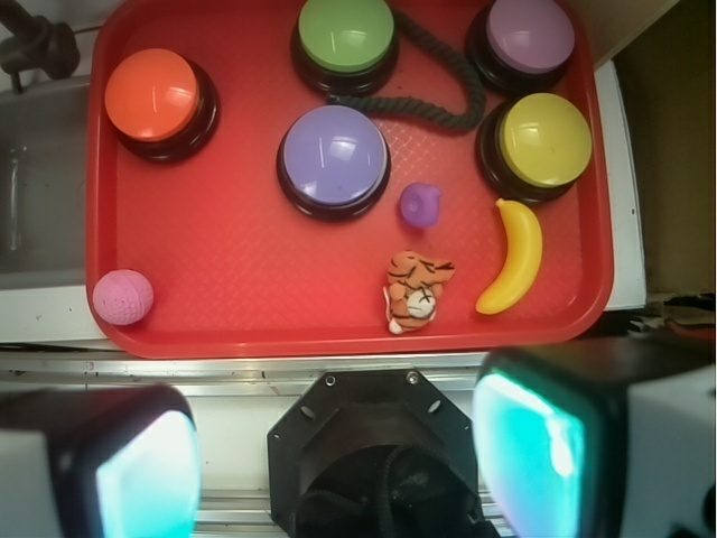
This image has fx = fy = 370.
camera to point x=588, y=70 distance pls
Roughly 282 mm.
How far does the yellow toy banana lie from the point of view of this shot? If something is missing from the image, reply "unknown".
Roughly 275 mm.
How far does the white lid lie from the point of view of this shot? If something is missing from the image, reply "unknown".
unknown
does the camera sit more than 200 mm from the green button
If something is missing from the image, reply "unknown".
Yes.
